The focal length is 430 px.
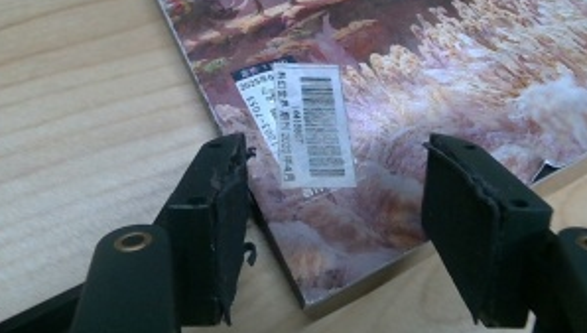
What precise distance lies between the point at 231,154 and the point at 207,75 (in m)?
0.035

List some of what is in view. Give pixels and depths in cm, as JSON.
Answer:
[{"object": "white barcode sticker", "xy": [322, 127], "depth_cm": 10.9}]

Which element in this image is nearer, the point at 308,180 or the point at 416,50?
the point at 308,180

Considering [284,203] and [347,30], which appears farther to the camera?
[347,30]

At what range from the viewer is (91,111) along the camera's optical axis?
0.396ft

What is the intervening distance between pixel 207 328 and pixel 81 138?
6.1cm

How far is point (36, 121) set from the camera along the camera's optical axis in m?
0.117

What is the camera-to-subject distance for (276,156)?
0.334 feet

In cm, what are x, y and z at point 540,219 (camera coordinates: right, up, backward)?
(3.9, -0.8, -6.7)

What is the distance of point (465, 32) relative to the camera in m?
0.139

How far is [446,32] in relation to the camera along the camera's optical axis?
13.7 cm

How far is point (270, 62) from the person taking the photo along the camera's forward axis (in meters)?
0.119

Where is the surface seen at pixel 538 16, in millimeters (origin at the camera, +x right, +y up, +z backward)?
(88, 54, -150)

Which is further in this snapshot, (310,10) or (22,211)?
(310,10)

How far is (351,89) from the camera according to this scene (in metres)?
0.117

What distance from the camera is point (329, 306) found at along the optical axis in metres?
0.101

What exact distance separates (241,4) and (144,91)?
41 millimetres

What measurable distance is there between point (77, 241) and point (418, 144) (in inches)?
3.46
